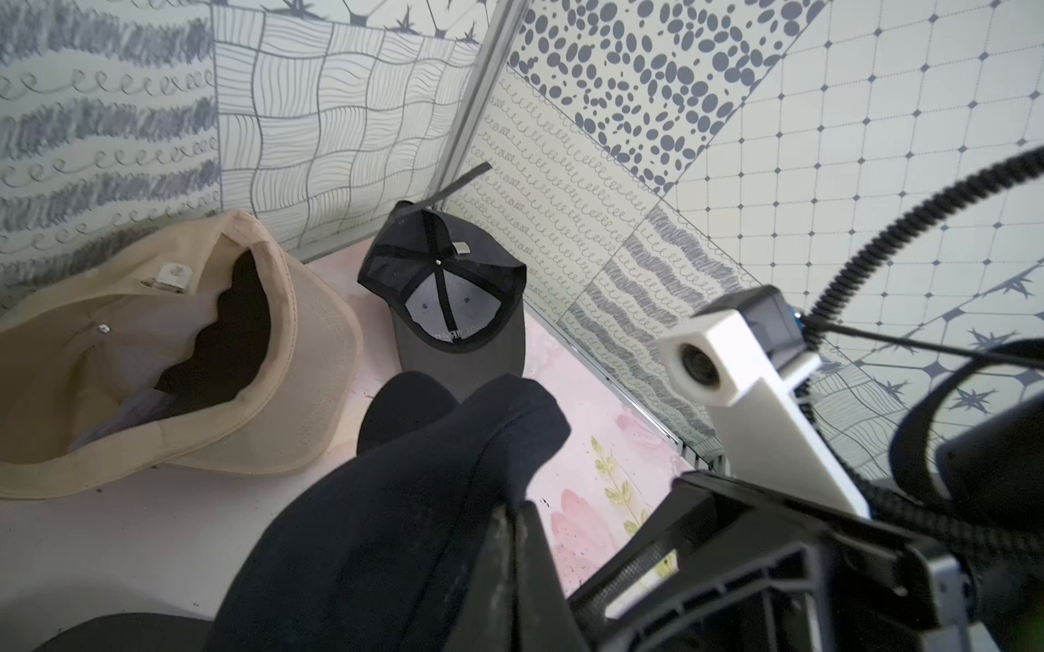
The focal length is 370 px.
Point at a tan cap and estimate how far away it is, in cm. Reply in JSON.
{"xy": [103, 331], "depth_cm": 32.1}
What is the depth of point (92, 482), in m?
0.237
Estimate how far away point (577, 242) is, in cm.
65.7
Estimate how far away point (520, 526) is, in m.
0.084
